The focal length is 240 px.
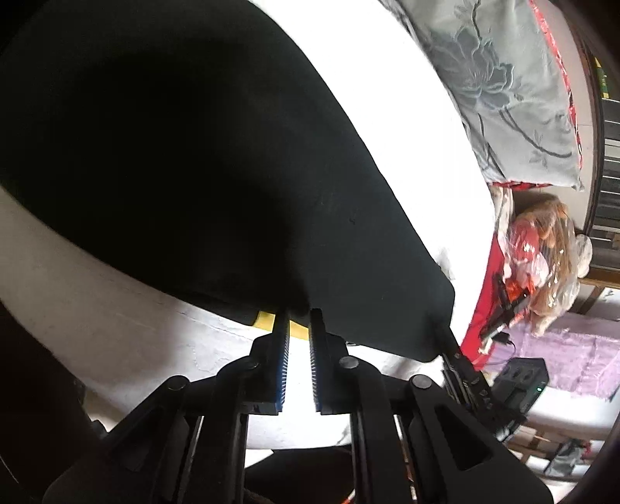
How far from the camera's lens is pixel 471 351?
0.543 metres

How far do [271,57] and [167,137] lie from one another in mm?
71

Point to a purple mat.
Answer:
(574, 357)

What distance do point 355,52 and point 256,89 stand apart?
12.2 centimetres

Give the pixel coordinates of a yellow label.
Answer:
(267, 320)

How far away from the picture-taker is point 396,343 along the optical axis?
0.714ft

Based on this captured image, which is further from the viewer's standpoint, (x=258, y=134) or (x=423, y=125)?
(x=423, y=125)

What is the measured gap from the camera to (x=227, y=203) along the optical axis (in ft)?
0.344

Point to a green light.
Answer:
(539, 389)

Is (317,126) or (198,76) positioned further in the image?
(317,126)

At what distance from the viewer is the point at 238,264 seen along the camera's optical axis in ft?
0.374

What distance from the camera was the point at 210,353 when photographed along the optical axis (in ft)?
0.407

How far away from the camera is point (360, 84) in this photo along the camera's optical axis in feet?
0.497

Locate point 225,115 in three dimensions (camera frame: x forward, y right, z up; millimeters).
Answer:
(94, -36, 64)

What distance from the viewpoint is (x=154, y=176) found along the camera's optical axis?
3.29 inches

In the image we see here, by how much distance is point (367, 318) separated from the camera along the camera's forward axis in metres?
0.182

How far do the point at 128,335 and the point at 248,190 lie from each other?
0.327ft

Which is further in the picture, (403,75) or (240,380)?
(403,75)

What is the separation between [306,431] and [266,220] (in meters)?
0.202

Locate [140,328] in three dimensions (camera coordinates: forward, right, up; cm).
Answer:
(9.9, -8.5, -3.9)
